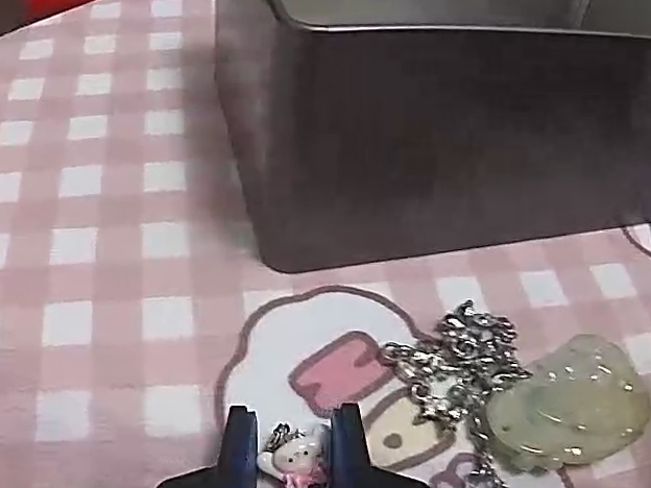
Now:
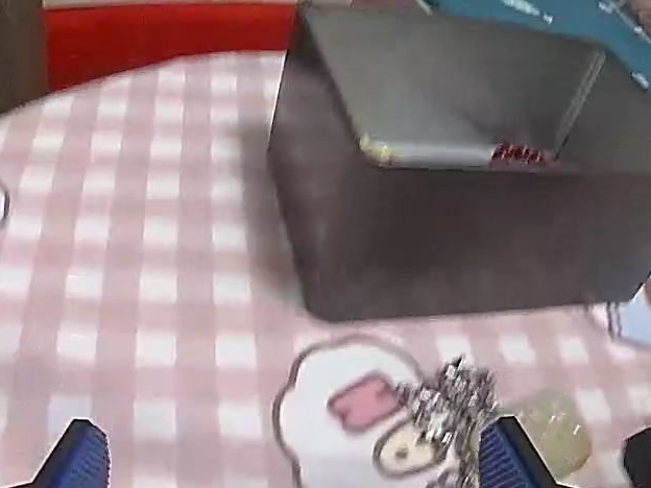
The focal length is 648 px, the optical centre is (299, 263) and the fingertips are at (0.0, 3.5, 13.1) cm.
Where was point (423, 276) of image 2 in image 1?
[409, 201]
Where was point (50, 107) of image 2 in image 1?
out of view
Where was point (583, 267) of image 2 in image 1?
[618, 175]
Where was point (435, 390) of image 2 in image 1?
[435, 349]
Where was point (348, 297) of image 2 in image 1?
[303, 232]
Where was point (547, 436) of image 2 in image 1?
[592, 397]
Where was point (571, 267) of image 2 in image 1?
[602, 176]
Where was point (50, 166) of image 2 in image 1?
out of view
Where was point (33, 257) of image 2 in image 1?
out of view
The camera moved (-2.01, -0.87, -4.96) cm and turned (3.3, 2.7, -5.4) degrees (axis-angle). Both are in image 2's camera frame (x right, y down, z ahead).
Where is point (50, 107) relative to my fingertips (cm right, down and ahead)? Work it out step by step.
Match in image 1: out of view, so can't triangulate
Depth by eye ≈ 26.2 cm
Right of the camera ≈ -10.9 cm
Down from the camera ≈ -6.8 cm
From the fingertips = (right, down, depth) − fingertips = (-10.9, -6.8, 26.2) − (0.0, 3.5, 13.1) = (-10.9, -10.3, 13.1) cm
Is that point where the fingertips would close? no
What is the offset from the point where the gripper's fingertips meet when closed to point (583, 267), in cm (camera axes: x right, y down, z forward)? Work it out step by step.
Match in image 1: (618, 175)
Lens distortion: too large to triangulate
Depth by eye ≈ 21.9 cm
Right of the camera ≈ 10.3 cm
Down from the camera ≈ 0.1 cm
From the fingertips = (right, down, depth) − fingertips = (10.3, 0.1, 21.9) − (0.0, 3.5, 13.1) = (10.3, -3.4, 8.8) cm
Is that point where the fingertips would close? no
